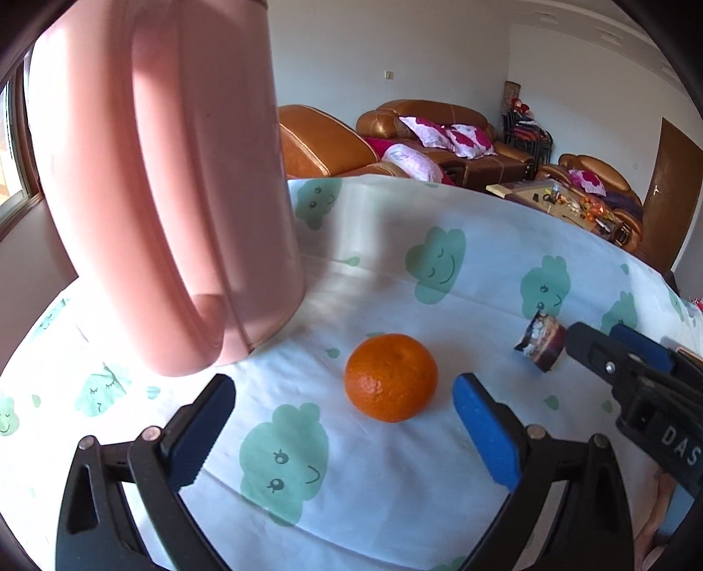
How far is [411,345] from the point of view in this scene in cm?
12.8

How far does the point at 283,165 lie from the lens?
0.510 ft

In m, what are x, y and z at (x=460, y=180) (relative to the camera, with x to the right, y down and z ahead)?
(0.934, -0.958, 1.849)

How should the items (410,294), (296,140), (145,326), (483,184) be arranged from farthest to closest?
(483,184) → (296,140) → (410,294) → (145,326)

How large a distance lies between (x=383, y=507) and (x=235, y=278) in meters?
0.138

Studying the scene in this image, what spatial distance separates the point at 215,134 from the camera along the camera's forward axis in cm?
9.0

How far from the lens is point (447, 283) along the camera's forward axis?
0.667 feet

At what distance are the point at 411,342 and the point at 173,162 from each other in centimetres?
13.5

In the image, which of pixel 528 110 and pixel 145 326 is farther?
pixel 528 110

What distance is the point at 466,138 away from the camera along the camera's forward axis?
2.077 metres

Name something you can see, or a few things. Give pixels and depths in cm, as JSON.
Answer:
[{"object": "pink kettle", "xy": [158, 185], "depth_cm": 7.9}, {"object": "orange", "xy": [390, 377], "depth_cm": 11.6}]

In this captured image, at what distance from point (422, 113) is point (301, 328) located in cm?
274.6

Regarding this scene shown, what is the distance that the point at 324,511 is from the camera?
0.316 feet

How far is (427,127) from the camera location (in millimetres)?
1830

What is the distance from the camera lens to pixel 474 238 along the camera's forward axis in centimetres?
18.7

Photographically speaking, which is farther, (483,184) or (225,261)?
(483,184)

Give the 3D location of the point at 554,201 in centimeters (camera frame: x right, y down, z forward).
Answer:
(139.9, -65.8, 127.7)

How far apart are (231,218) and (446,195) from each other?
0.563ft
